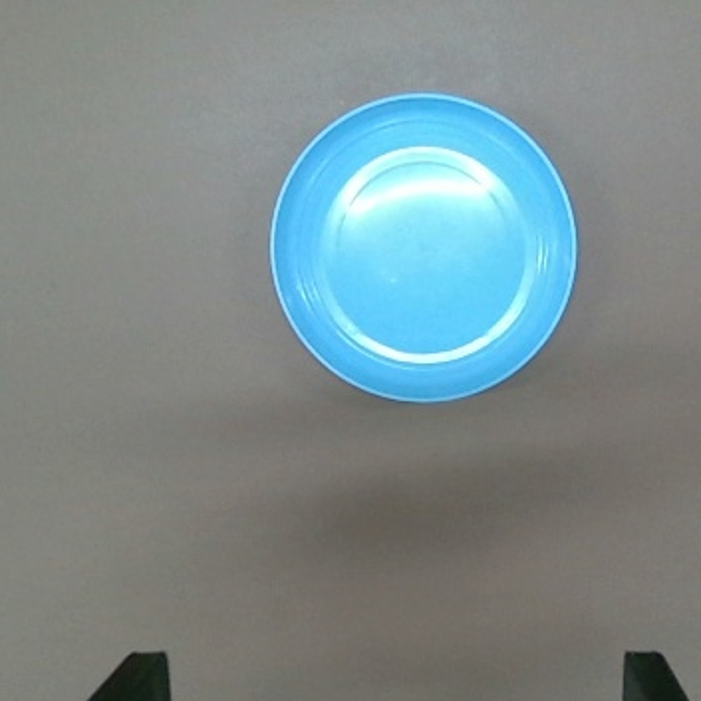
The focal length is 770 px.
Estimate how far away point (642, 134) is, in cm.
51.1
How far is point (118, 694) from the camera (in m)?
0.131
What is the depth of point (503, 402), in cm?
54.1
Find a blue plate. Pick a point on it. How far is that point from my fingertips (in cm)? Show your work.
Where the fingertips would meet: pixel (398, 669), depth ≈ 16.4 cm
Blue plate: pixel (423, 247), depth ≈ 51.4 cm
Forward = object depth - fingertip depth = 51.4 - 16.4 = 35.0 cm
Right of the fingertips ≈ -0.5 cm
Down from the fingertips ≈ -14.9 cm
Straight-line distance = sqrt(forward^2 + right^2 + down^2) = sqrt(35.0^2 + (-0.5)^2 + (-14.9)^2) = 38.0 cm
